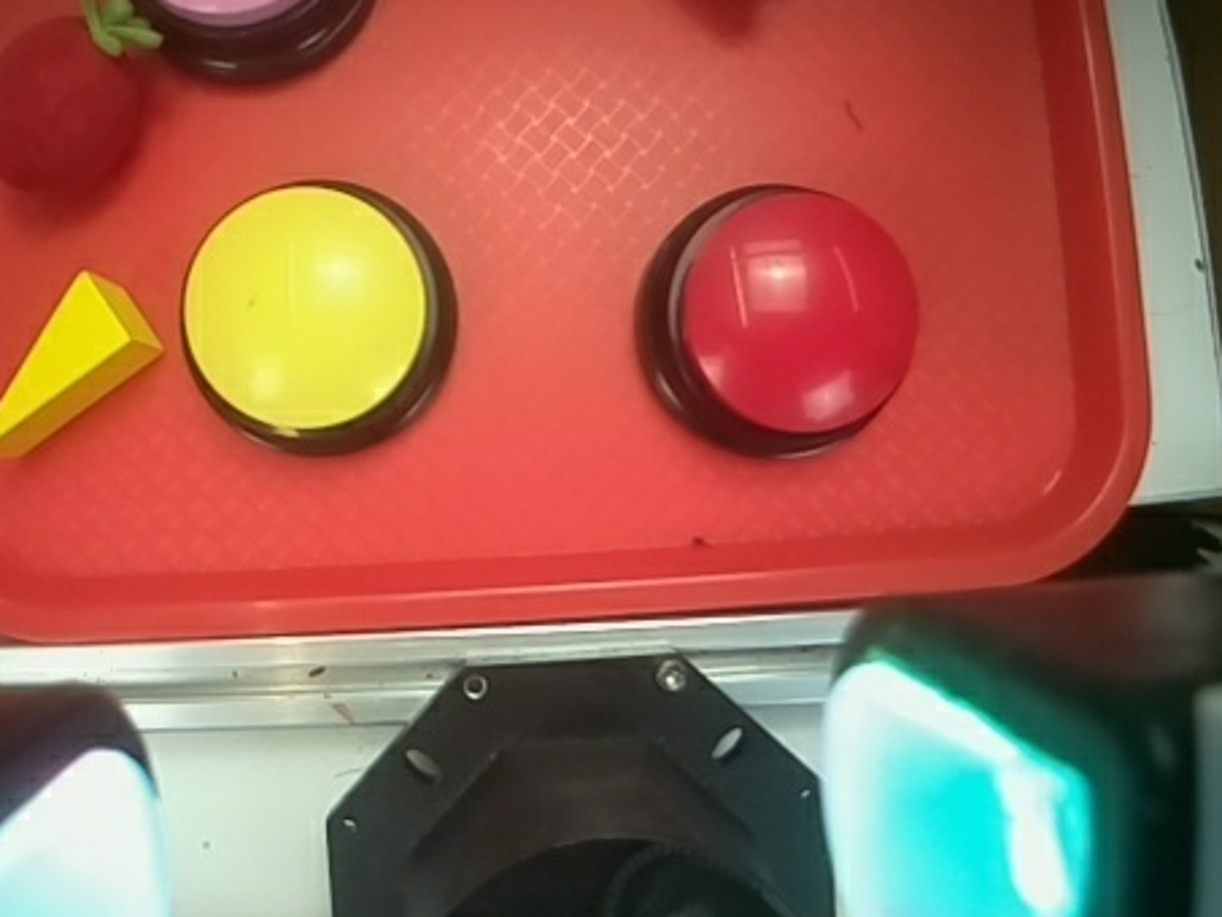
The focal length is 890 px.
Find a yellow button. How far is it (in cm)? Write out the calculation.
Pixel: (314, 308)
Edge pixels: (182, 319), (454, 319)
Size in pixels = 454 - 182 = 272 px
Real size: about 8.2 cm
Depth = focal length * real size / size in pixels = 890 * 8.2 / 272 = 26.8 cm
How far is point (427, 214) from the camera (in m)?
0.293
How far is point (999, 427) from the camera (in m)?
0.294
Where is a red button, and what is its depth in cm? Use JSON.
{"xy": [786, 319], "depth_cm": 25.8}
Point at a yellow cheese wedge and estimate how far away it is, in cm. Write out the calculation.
Pixel: (66, 365)
Edge pixels: (32, 451), (128, 298)
Size in pixels = sqrt((128 - 32)^2 + (451 - 298)^2) = 181 px
Real size: about 6.0 cm
Depth = focal length * real size / size in pixels = 890 * 6.0 / 181 = 29.5 cm
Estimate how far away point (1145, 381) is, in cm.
28.1
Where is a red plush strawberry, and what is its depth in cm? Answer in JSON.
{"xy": [63, 109], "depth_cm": 27.2}
